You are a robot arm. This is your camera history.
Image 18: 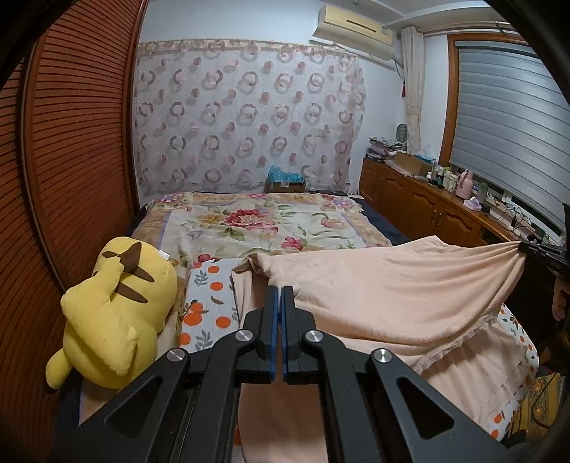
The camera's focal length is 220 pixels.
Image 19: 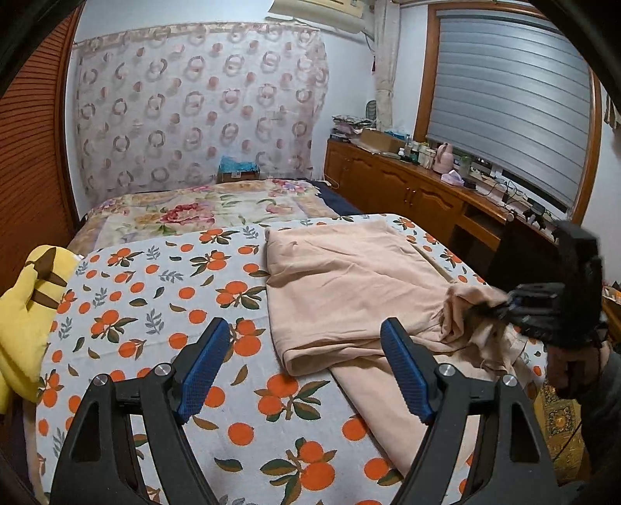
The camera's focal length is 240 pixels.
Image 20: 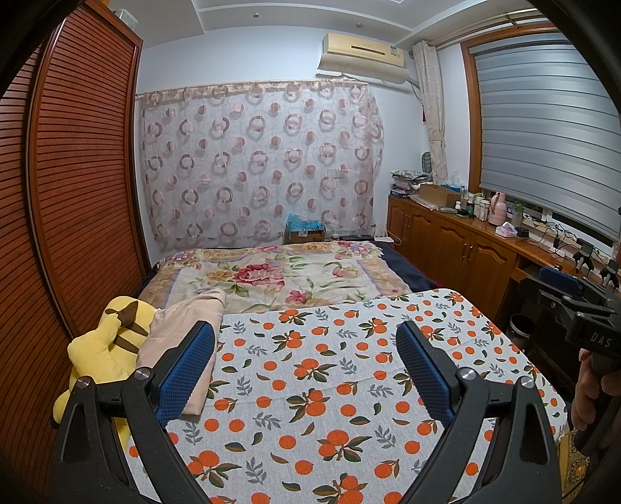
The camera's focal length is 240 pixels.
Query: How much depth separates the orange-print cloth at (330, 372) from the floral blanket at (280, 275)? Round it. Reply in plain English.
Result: The floral blanket at (280, 275) is 73 centimetres farther back.
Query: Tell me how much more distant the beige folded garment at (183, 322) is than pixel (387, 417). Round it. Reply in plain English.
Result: The beige folded garment at (183, 322) is farther by 13 centimetres.
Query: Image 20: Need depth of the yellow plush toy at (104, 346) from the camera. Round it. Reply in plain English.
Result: About 39 centimetres.
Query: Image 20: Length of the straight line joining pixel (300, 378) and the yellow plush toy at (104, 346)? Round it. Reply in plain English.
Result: It comes to 46 centimetres.
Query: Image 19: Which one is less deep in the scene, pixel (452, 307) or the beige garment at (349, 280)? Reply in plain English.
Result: The closer one is pixel (452, 307).
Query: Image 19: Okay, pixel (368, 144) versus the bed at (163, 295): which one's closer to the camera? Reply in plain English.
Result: The bed at (163, 295), I think.
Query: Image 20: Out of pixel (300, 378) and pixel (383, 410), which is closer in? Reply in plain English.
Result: I'd say pixel (383, 410).
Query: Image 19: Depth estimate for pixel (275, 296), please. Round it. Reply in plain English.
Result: Estimated at 28 centimetres.
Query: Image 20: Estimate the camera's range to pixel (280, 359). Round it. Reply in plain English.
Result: About 37 centimetres.
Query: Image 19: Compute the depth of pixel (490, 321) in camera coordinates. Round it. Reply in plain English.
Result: That's 21 centimetres.
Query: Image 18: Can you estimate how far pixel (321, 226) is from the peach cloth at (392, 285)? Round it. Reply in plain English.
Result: Best guess: 92 centimetres.
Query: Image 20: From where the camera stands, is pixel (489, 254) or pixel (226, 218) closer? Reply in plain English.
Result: It's pixel (489, 254).
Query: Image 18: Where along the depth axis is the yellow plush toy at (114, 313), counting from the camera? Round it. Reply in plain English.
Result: Around 32 centimetres.
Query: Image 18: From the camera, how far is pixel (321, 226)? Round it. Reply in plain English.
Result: It's roughly 115 centimetres from the lens.
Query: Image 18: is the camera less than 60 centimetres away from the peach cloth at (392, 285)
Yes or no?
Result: Yes
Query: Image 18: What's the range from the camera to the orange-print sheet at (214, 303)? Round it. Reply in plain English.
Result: 31 centimetres or so.
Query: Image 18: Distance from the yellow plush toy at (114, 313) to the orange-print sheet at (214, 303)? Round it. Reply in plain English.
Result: Approximately 23 centimetres.
